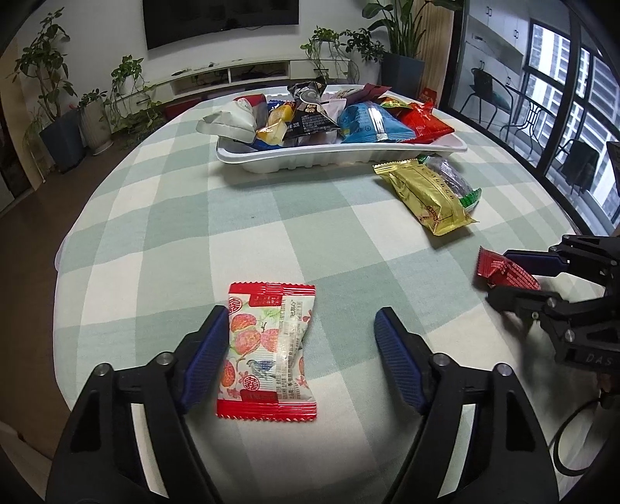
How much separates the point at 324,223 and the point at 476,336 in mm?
140

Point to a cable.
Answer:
(556, 446)

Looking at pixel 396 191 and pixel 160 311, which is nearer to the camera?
pixel 160 311

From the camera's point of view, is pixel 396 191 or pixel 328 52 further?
pixel 328 52

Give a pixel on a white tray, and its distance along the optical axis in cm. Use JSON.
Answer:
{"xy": [341, 156], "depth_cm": 22.4}

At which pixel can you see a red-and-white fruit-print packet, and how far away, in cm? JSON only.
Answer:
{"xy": [267, 353], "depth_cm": 10.3}

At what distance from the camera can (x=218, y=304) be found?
5.36 inches

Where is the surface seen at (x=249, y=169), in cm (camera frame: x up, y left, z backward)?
(7.6, 5.2, -21.5)

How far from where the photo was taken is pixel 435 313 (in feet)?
0.438

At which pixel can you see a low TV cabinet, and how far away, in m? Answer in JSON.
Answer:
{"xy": [232, 73], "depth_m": 1.644}

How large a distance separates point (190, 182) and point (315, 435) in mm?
236

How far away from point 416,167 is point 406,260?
0.099 meters

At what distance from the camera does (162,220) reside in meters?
0.182

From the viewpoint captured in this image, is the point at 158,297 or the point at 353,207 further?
the point at 353,207

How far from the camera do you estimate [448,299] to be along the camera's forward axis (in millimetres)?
139

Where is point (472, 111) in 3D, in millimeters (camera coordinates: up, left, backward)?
(1703, -2094, -2030)

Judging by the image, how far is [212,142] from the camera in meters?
0.278

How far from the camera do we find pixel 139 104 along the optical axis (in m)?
1.371

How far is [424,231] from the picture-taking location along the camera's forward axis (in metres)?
0.179

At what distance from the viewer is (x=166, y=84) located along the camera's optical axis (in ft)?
4.474
